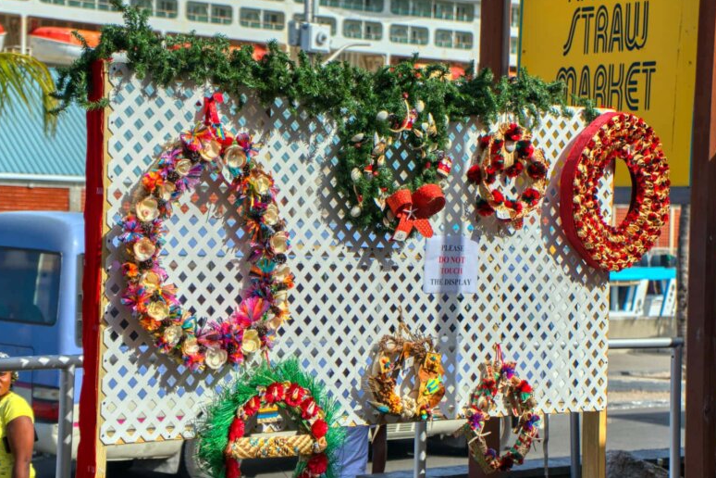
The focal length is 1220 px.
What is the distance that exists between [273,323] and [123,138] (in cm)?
94

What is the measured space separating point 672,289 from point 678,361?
22188 mm

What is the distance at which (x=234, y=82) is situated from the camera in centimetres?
457

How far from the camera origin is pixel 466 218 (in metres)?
5.52

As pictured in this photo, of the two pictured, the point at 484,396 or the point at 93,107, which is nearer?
the point at 93,107

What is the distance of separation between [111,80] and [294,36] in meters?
29.0

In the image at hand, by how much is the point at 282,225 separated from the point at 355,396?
34.3 inches

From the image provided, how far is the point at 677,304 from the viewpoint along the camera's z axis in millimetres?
19471

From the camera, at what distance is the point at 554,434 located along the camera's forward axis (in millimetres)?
14711

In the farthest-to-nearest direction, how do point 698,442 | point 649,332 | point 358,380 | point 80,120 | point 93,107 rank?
point 80,120
point 649,332
point 698,442
point 358,380
point 93,107

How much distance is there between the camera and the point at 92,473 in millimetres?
4309

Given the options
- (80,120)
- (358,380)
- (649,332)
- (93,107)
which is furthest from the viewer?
(80,120)

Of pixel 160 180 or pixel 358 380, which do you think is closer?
pixel 160 180

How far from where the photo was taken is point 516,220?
5672 mm

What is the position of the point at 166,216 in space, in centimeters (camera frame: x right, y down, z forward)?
(-69, -8, 439)

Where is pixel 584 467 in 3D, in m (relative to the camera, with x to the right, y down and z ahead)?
(1.15, 1.16, 6.20)

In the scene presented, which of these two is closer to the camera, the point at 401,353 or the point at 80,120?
the point at 401,353

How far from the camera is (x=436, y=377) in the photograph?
5.34 meters

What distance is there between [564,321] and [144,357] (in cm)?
237

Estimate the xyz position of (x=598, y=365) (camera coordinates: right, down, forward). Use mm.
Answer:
(1206, 634, 6111)

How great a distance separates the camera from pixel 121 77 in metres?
4.28

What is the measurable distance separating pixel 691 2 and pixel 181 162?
4.32 metres

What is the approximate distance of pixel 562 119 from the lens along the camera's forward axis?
5962 mm
